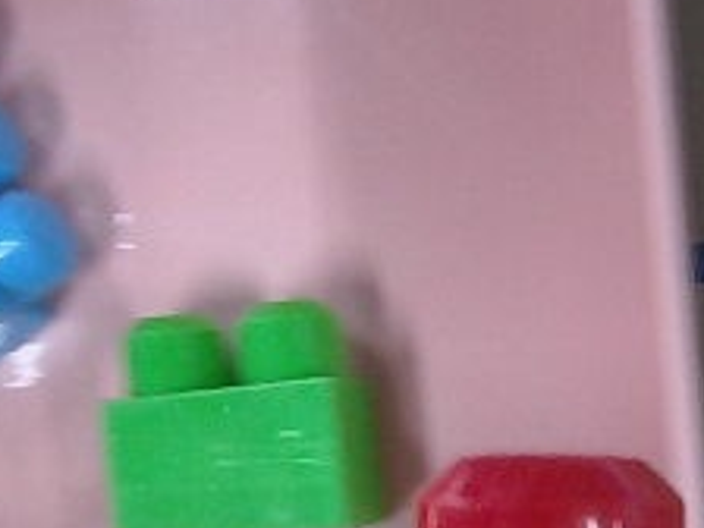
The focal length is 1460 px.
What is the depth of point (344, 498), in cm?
35.0
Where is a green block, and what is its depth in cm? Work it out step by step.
Location: (237, 451)
Opposite edges: (109, 438), (371, 408)
Size in the image = √((371 - 109)² + (438 - 408)²) = 264 px
Real size ≈ 6.6 cm
Distance = focal length · real size / size in the image = 1460 · 6.6 / 264 = 36.5 cm
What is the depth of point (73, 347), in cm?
40.9
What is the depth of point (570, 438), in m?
0.368
